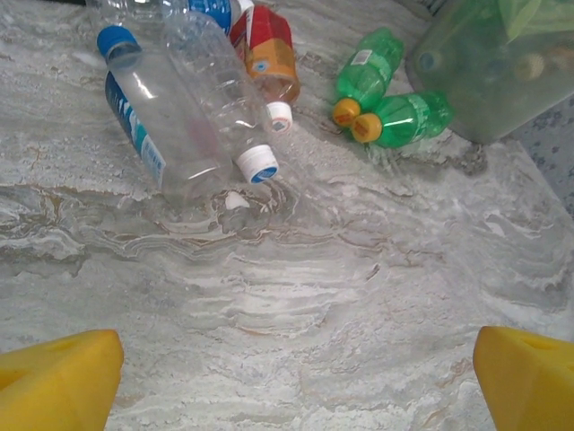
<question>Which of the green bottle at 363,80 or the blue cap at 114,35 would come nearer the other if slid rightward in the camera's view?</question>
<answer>the blue cap</answer>
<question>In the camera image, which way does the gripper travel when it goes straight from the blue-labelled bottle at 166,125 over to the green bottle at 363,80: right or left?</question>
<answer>right</answer>
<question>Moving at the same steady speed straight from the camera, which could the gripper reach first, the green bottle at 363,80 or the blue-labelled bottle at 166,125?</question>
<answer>the blue-labelled bottle</answer>
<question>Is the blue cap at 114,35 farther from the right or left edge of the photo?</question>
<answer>right</answer>
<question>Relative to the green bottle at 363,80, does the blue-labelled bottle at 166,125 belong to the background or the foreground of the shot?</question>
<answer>the foreground</answer>
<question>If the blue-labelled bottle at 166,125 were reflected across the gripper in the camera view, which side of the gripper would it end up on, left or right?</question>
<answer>right</answer>
